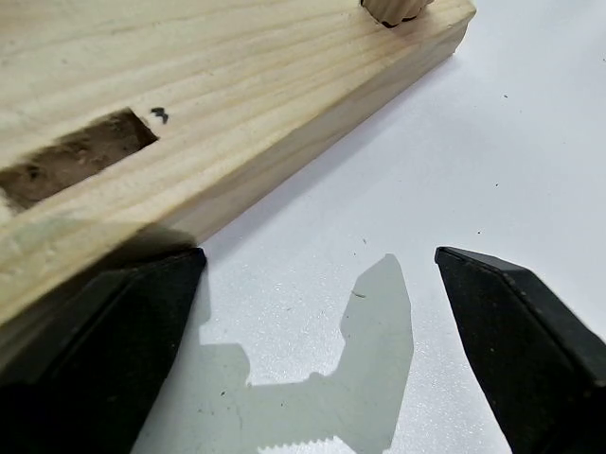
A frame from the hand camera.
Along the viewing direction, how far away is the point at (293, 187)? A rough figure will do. 13 centimeters
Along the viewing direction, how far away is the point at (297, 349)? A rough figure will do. 10 centimeters
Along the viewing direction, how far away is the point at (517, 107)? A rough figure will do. 18 centimeters
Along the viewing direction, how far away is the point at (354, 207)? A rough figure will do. 13 centimeters
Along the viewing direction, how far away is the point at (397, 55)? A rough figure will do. 13 centimeters
